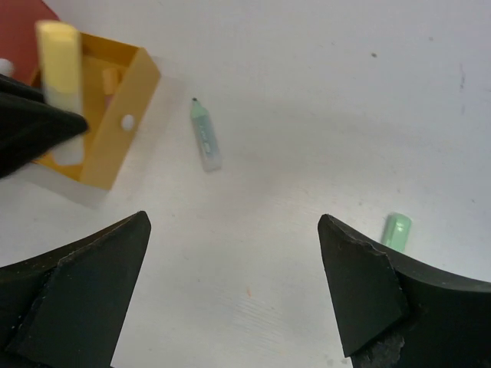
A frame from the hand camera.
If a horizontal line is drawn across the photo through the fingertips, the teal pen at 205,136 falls above it.
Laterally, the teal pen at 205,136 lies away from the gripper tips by 2 inches left.
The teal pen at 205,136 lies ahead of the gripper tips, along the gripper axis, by 9 inches.
